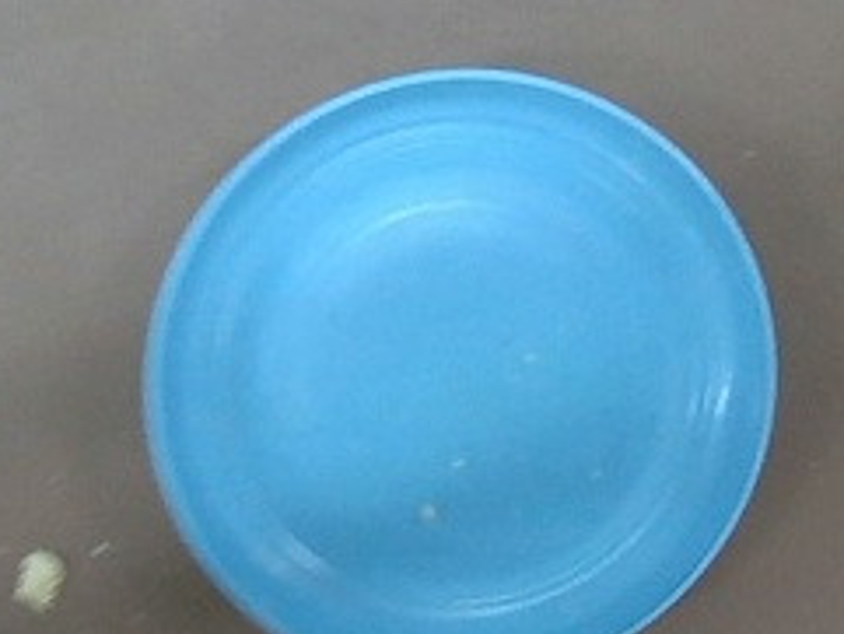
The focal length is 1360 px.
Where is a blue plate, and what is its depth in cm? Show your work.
Location: (464, 352)
Edge pixels: (148, 380), (772, 380)
Span in the image = 772 - 148 = 624 px
True span ≈ 19.9 cm
Distance = focal length · true span / span in the image = 1360 · 19.9 / 624 = 43.4 cm
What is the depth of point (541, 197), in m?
0.425
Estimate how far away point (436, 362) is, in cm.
43.9
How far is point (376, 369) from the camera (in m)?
0.437
